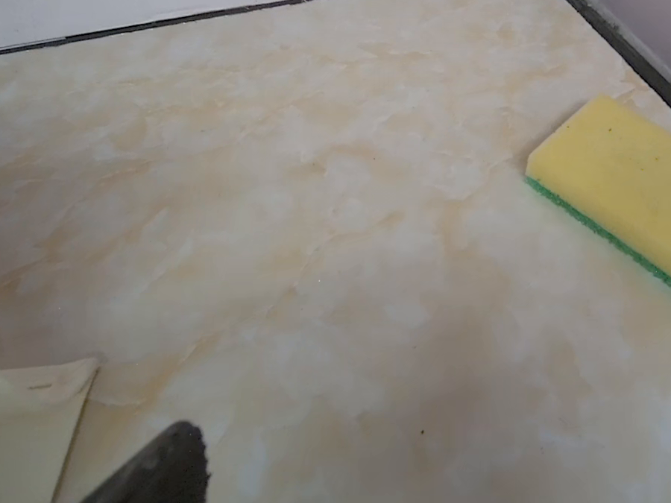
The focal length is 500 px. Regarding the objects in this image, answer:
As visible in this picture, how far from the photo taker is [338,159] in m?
0.30

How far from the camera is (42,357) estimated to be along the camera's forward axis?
0.26m

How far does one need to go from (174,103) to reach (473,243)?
21.5 cm

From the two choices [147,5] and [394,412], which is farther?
[147,5]

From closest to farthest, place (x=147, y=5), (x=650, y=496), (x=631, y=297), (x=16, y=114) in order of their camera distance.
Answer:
(x=650, y=496) → (x=631, y=297) → (x=16, y=114) → (x=147, y=5)

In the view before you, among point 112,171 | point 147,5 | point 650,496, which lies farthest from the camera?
point 147,5

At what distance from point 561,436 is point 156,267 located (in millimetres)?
201

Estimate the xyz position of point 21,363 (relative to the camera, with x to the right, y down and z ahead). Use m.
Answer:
(-0.127, 0.040, 0.259)

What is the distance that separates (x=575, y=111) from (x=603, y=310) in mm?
135

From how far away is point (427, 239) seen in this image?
0.26 metres

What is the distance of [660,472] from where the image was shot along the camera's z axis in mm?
184

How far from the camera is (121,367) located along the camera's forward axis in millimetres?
250

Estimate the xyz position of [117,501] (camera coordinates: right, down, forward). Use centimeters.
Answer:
(-3.0, 3.3, 8.9)

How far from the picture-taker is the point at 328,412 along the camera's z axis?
0.729 ft

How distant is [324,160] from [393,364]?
12.4 cm

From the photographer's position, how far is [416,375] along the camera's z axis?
0.22 metres

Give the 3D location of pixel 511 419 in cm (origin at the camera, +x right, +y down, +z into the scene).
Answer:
(7.3, 6.3, 20.6)

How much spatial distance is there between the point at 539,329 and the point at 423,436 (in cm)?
6.7

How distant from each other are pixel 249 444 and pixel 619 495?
0.468 ft

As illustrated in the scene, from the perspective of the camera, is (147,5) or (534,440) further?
(147,5)

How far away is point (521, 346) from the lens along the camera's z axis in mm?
220

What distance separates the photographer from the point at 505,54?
0.33 metres

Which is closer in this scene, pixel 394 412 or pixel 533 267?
pixel 394 412
